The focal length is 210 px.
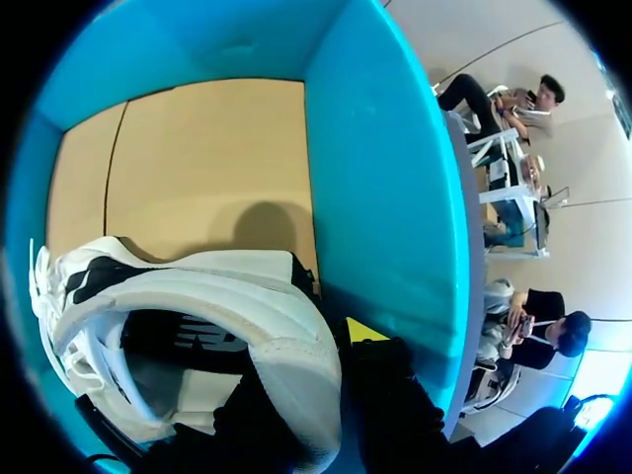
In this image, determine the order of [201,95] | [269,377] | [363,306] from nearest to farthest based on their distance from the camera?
[269,377], [363,306], [201,95]

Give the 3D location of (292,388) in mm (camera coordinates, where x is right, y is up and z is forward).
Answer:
(-13, -50, 58)

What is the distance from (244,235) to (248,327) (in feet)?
0.364

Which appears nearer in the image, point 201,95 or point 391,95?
point 391,95

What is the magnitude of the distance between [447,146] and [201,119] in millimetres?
198

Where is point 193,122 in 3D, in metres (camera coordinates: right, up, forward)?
(-0.127, 0.112, 0.139)

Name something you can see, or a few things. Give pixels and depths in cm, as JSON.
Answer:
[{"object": "box wall", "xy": [380, 178], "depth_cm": 9.3}]

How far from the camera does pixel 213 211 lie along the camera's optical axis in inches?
5.91

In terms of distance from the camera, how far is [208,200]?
148 mm

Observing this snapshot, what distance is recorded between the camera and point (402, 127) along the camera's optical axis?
0.073 meters

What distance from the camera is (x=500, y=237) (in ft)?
3.186

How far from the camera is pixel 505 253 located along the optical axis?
3.845 ft

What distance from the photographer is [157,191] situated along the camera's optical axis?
12.9cm

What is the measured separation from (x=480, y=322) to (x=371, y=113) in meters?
0.409

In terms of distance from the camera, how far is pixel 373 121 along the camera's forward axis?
9.0cm

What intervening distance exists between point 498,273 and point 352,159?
192.5 cm

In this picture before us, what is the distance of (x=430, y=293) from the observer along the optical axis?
71mm

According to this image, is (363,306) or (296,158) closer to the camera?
(363,306)
